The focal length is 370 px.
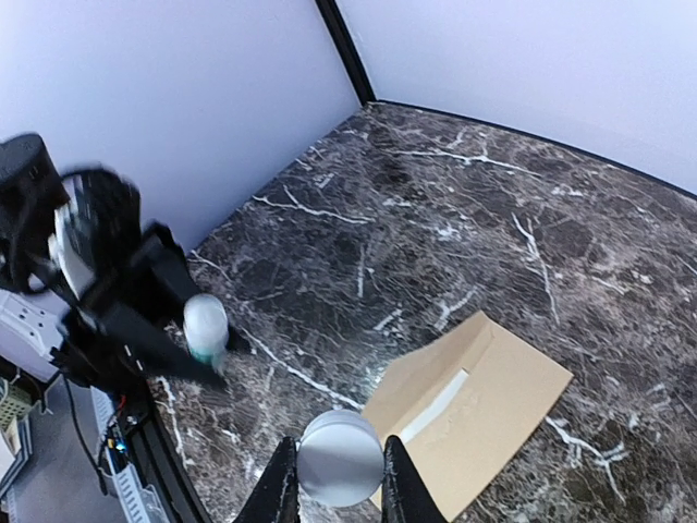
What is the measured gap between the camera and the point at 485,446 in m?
0.30

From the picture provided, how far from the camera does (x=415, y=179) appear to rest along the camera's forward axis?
0.57m

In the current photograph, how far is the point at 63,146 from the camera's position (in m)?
0.49

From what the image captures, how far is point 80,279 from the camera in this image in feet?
0.60

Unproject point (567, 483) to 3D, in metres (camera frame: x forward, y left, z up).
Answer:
(0.247, -0.203, -0.195)

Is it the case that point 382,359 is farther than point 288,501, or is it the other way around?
point 382,359

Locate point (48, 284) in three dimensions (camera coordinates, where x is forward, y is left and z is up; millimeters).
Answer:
(207, 203, -16)

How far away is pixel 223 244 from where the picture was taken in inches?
25.93

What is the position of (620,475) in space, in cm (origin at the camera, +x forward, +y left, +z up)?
(22.7, -25.0, -18.9)

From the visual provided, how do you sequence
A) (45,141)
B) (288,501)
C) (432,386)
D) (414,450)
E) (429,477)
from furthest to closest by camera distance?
(45,141) > (432,386) > (414,450) > (429,477) > (288,501)

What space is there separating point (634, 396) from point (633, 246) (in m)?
0.18

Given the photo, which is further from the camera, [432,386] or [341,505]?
[432,386]

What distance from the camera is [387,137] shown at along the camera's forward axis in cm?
67.4

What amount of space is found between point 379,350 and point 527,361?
0.16 metres

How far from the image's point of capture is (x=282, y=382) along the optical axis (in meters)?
0.43

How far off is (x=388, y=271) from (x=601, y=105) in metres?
0.40

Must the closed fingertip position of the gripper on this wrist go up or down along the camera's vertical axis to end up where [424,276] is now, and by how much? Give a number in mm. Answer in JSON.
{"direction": "up", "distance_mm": 35}

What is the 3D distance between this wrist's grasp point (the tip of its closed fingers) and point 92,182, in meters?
0.15

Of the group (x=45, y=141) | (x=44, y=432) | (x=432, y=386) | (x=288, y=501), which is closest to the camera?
(x=288, y=501)

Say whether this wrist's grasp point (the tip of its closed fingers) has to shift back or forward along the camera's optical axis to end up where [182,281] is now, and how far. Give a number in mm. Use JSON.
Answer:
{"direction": "forward", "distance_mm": 120}

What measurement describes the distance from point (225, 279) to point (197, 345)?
428 millimetres

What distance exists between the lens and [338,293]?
487 mm

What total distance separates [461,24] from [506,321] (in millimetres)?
471

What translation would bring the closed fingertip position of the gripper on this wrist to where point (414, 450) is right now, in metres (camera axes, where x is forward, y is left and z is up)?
(0.228, -0.072, -0.127)

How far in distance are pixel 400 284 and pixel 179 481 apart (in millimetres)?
378

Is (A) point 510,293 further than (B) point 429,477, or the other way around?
(A) point 510,293

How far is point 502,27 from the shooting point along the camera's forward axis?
0.45 meters
